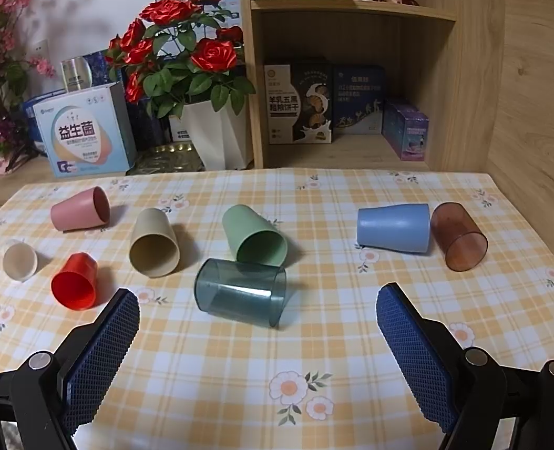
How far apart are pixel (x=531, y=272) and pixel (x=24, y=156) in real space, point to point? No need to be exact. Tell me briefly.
roughly 1509mm
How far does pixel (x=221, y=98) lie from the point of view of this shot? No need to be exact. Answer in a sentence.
It's 554mm away.
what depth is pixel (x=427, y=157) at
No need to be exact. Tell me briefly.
748mm from the camera.
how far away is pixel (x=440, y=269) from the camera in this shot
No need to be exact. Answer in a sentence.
I'd say 427mm.
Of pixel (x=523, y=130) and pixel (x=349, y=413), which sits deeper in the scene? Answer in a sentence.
Pixel (x=523, y=130) is the farther one.
